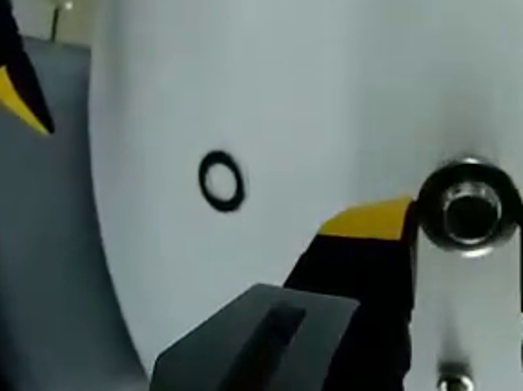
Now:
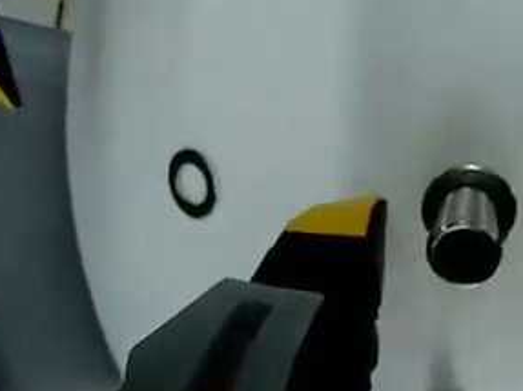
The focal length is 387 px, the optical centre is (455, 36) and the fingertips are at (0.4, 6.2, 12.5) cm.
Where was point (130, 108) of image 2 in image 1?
[155, 114]
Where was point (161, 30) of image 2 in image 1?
[185, 42]
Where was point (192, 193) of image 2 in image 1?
[222, 190]
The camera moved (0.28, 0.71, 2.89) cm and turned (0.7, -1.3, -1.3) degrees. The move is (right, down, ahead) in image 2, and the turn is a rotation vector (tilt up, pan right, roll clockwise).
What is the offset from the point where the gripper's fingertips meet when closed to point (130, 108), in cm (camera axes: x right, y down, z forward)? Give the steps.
Match in image 1: (155, 114)
Lens distortion: too large to triangulate
Estimated depth ~ 16.3 cm
Right of the camera ~ -18.9 cm
Down from the camera ~ 4.2 cm
Offset = (right, down, depth) - fingertips = (-18.9, 4.2, 16.3) - (0.4, 6.2, 12.5) = (-19.3, -2.0, 3.8) cm
Between the fingers? no
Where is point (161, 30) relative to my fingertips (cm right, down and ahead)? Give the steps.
Match in image 1: (185, 42)
Lens distortion: too large to triangulate
Estimated depth ~ 17.2 cm
Right of the camera ~ -16.6 cm
Down from the camera ~ -0.4 cm
Offset = (right, down, depth) - fingertips = (-16.6, -0.4, 17.2) - (0.4, 6.2, 12.5) = (-17.0, -6.6, 4.7) cm
Between the fingers? no
